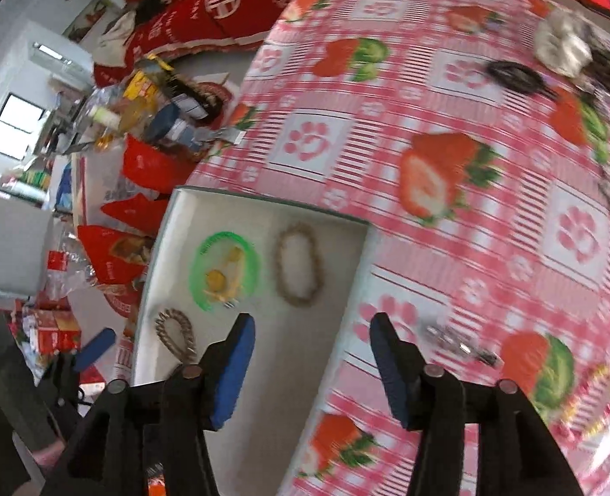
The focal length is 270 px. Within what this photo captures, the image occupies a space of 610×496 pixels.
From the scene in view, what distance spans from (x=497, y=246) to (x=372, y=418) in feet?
0.515

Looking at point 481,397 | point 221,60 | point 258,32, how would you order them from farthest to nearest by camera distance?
point 221,60, point 258,32, point 481,397

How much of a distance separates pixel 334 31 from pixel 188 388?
1.254ft

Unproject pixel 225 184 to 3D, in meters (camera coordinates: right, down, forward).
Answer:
(-0.086, -0.068, 0.275)

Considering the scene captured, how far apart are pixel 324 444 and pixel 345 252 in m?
0.161

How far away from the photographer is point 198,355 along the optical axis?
0.237m

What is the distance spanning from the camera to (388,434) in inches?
6.28

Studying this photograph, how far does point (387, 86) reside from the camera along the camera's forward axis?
21.4cm

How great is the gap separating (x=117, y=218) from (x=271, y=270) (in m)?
0.422

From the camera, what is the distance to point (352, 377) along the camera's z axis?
0.595 feet

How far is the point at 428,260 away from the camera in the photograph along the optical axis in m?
0.176

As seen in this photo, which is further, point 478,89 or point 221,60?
point 221,60

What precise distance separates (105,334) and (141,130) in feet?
1.824

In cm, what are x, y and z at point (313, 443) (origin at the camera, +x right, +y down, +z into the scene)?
(0.6, 16.4, 18.1)

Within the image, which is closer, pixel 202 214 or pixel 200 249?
pixel 200 249

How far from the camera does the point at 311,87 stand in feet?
0.823

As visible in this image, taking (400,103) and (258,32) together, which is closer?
(400,103)

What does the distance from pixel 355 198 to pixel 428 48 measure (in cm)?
19.5

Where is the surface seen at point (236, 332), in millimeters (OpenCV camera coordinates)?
(-28, 34, 102)

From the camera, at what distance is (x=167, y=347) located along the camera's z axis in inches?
9.53

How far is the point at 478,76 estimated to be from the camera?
0.176 m

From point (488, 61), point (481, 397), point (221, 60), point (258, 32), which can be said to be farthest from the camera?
point (221, 60)

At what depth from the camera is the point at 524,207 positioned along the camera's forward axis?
5.86 inches
